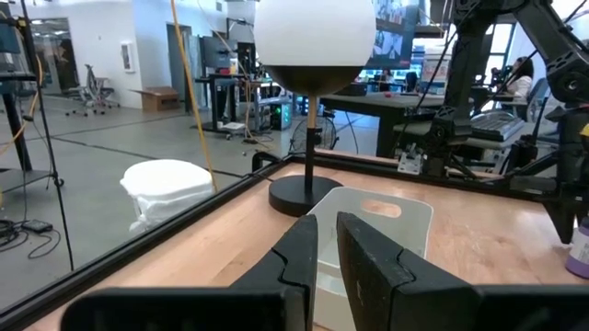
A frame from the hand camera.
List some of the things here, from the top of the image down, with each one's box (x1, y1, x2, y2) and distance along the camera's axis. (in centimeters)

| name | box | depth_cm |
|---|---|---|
| table lamp | [254, 0, 376, 216] | 42.4 |
| large monitor | [366, 0, 419, 69] | 144.9 |
| large monitor | [200, 37, 237, 69] | 482.2 |
| black desk | [185, 74, 243, 133] | 461.2 |
| cardboard box | [133, 86, 180, 111] | 586.9 |
| black desk | [320, 93, 444, 157] | 111.3 |
| computer tower | [270, 104, 292, 131] | 495.3 |
| white plastic bin | [121, 159, 214, 234] | 119.9 |
| white plastic bin | [309, 188, 433, 331] | 37.5 |

